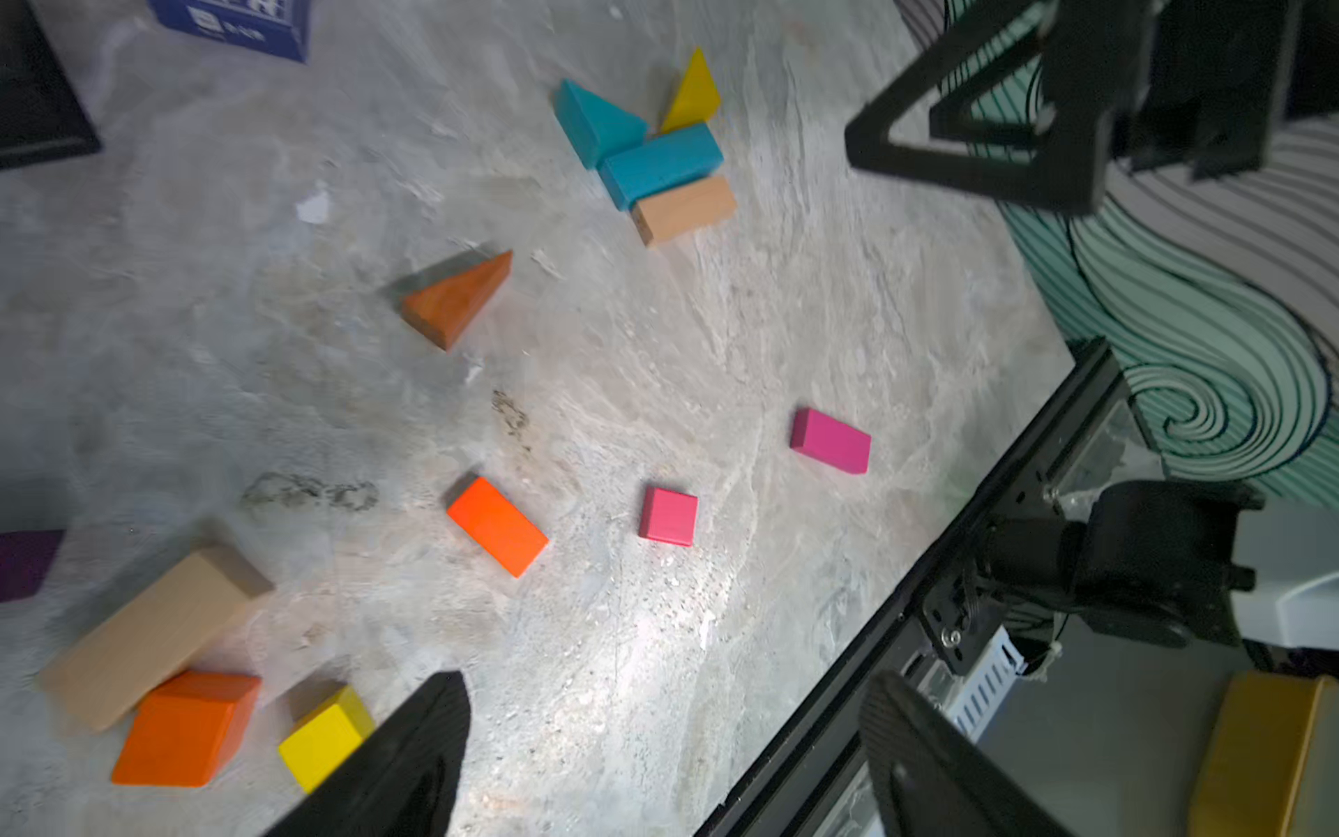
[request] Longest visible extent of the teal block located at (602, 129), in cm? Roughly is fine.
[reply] Approx. 5 cm.
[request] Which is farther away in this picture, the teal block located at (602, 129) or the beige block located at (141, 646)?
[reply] The teal block.
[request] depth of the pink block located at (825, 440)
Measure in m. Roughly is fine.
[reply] Approx. 0.34 m.
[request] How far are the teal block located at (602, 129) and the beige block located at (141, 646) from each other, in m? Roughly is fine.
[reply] Approx. 0.32 m.
